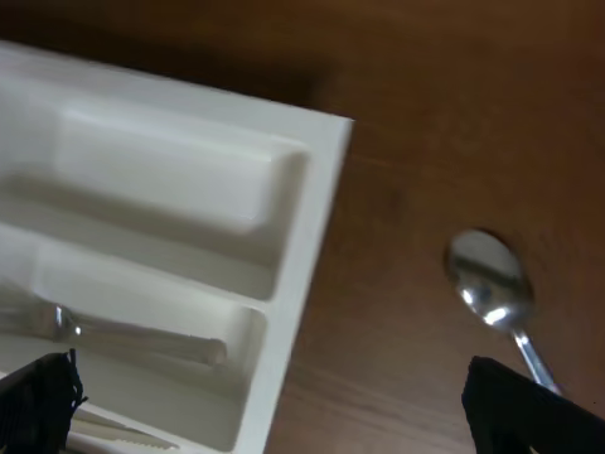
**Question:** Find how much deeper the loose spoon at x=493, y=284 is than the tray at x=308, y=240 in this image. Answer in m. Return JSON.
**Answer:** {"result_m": 0.039}

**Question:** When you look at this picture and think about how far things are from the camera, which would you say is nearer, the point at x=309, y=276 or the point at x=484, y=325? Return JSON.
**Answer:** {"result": "point at x=309, y=276"}

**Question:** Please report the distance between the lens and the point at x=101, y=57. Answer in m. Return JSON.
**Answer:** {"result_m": 0.296}

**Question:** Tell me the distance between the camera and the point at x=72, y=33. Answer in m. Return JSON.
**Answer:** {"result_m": 0.297}

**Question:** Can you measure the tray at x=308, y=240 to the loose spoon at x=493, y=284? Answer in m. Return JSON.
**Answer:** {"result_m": 0.130}

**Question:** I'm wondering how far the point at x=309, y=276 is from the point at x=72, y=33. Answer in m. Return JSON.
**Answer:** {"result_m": 0.260}

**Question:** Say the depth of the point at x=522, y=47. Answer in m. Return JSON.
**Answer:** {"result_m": 0.266}

